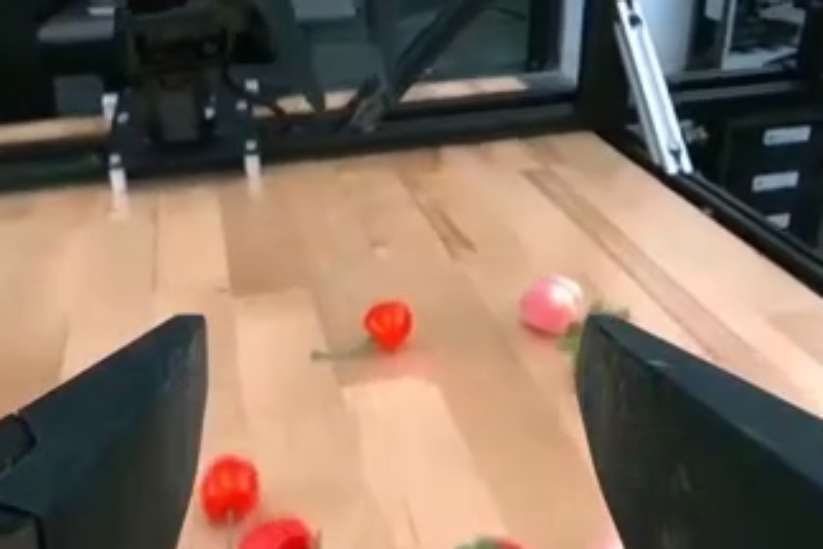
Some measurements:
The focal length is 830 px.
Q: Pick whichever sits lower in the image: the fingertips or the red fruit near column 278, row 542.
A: the red fruit near column 278, row 542
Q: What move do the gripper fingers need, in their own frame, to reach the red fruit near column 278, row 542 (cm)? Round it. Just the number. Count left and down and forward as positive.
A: 3, 15, 13
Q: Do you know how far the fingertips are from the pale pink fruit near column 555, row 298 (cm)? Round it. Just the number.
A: 34
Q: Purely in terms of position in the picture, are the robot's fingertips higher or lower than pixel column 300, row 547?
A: higher
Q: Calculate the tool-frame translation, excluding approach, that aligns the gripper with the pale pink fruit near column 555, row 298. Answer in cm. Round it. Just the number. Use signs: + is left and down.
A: -11, 14
